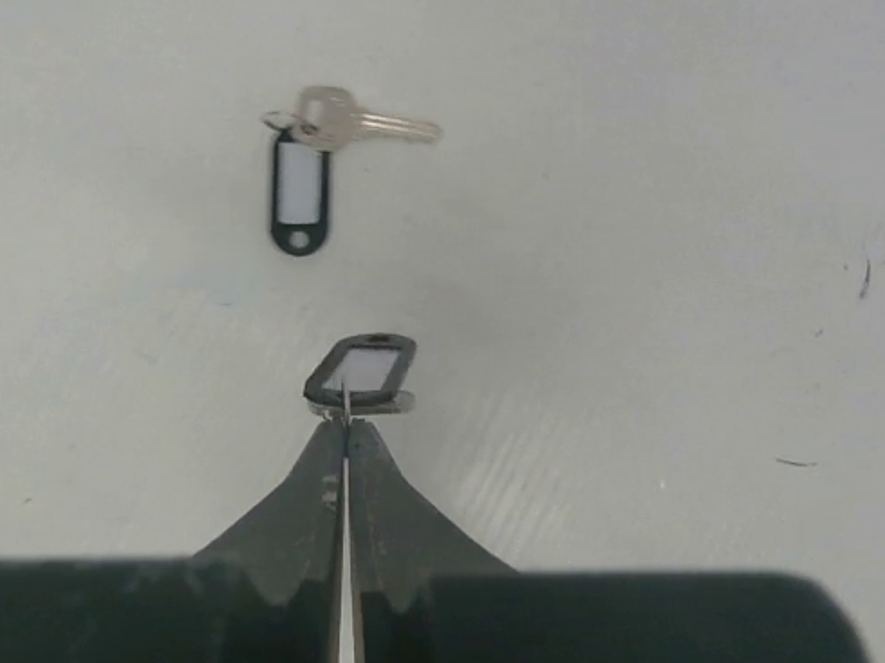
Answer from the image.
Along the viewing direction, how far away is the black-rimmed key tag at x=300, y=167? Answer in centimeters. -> I'd say 25.7 centimeters.
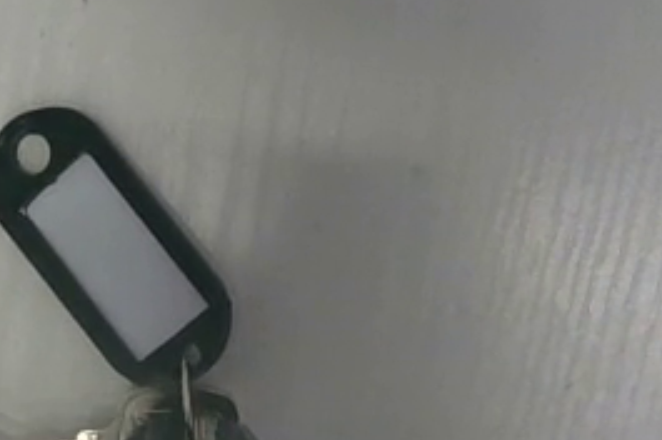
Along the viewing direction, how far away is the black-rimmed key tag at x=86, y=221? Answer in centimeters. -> I'd say 15.2 centimeters.
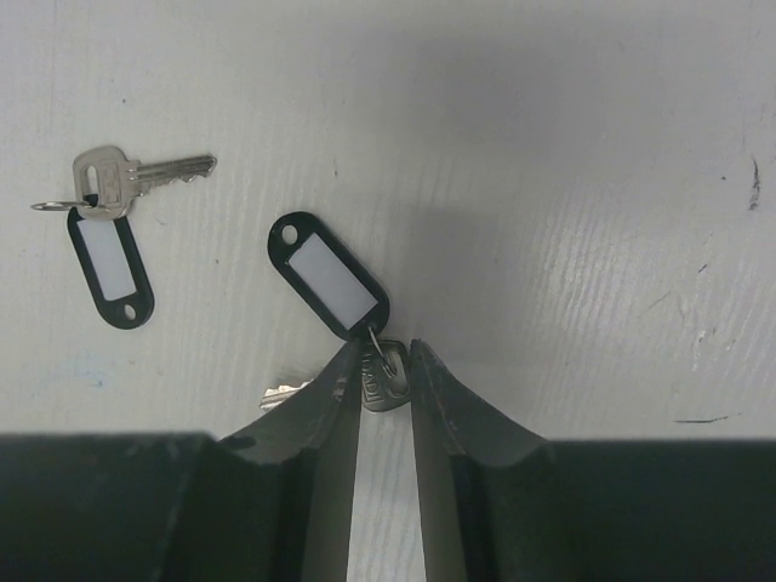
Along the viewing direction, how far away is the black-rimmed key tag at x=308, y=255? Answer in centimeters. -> I'd say 15.3 centimeters.
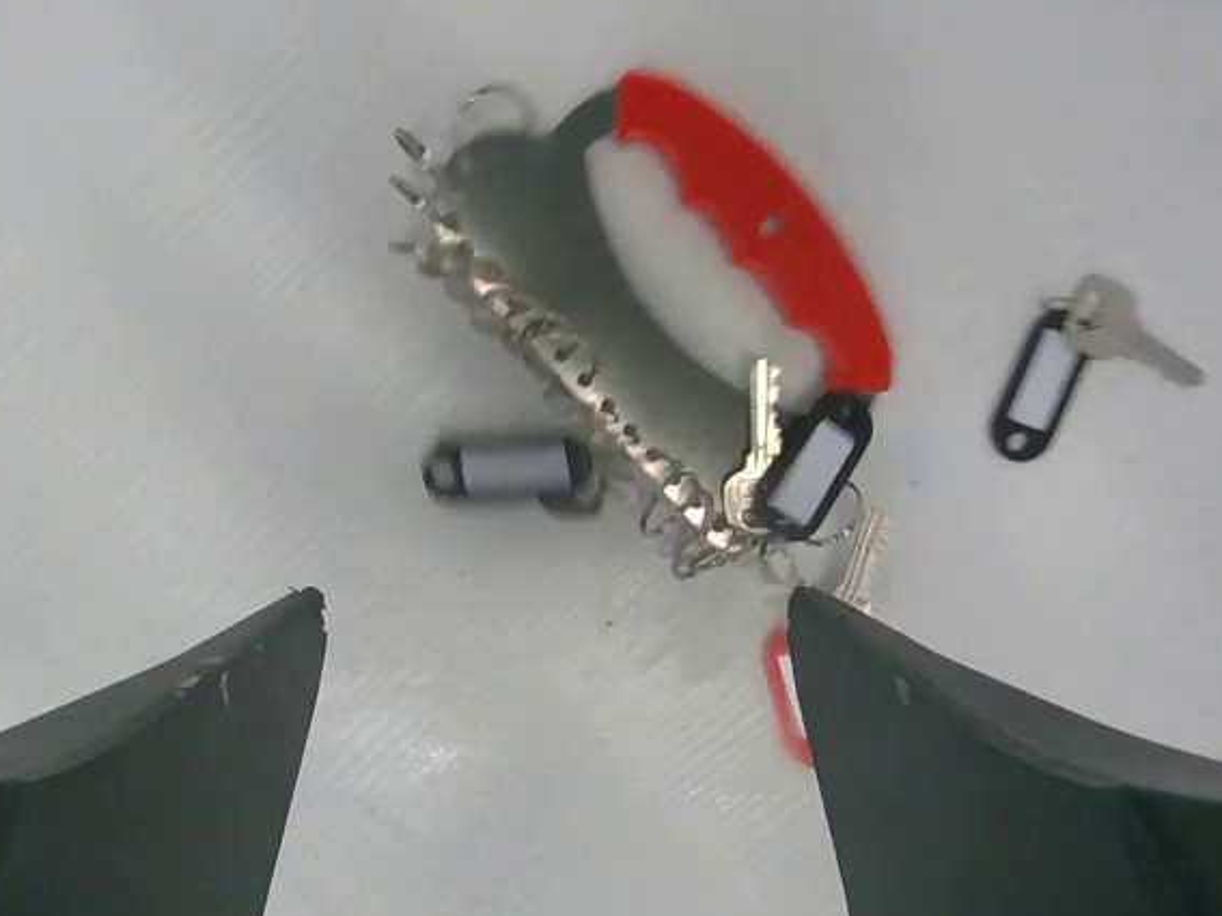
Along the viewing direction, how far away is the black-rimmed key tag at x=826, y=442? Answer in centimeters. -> I'd say 25.4 centimeters.
